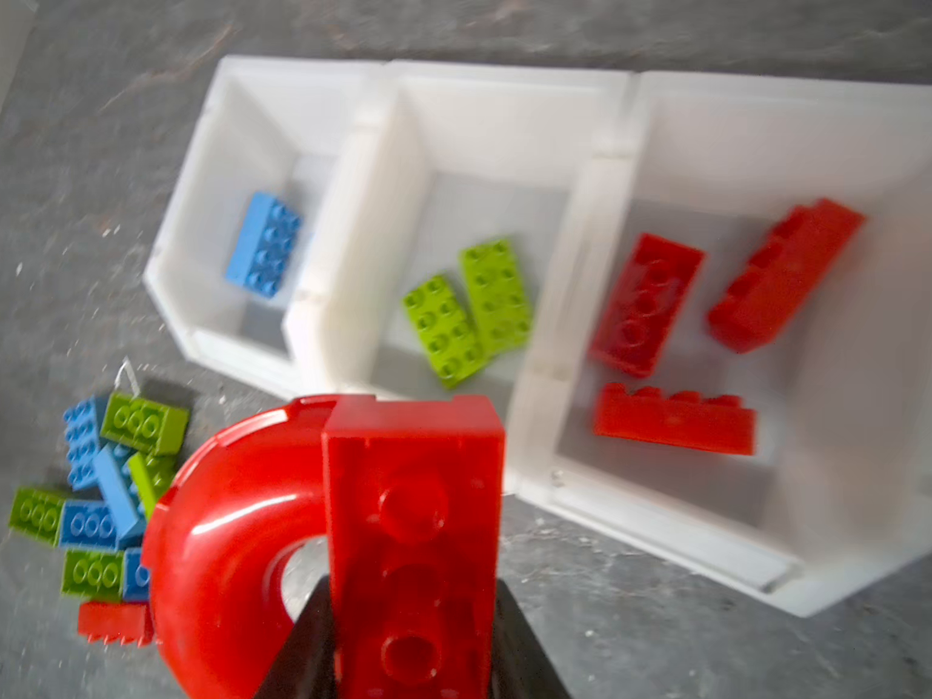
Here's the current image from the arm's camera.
From the camera's point of view, is the green brick at (451, 342) or the small green lego at (91, 579) farther away? Answer in JSON.
Answer:
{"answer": "small green lego"}
Which is the more distant of the blue brick at (265, 246) and the narrow lime green lego at (503, 316)? Answer in JSON.
Answer:
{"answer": "blue brick"}
what length is the blue brick at (265, 246)
Answer in centimeters. No need to be exact. Answer in JSON.
Answer:
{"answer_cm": 6}
Grasp planning: width of the narrow lime green lego at (503, 316) (centimeters)? No need to be exact. Answer in JSON.
Answer:
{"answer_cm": 3}
Could you tell me the width of the green brick at (451, 342) (centimeters)? No need to be exact. Answer in JSON.
Answer:
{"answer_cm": 3}
